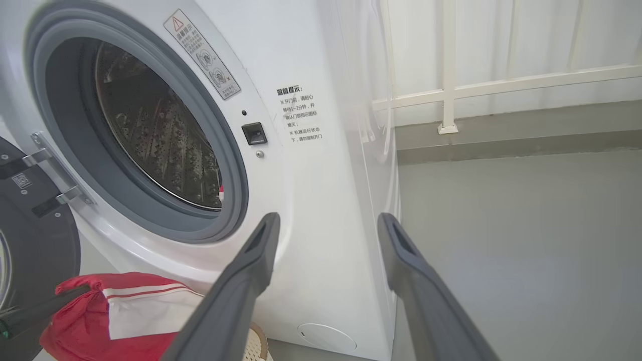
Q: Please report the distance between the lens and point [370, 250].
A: 26.5 centimetres
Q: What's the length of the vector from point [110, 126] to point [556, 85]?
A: 118.1 centimetres
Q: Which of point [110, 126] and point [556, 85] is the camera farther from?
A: Point [556, 85]
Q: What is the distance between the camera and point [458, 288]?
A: 50.1 centimetres
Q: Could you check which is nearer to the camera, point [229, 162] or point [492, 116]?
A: Point [229, 162]
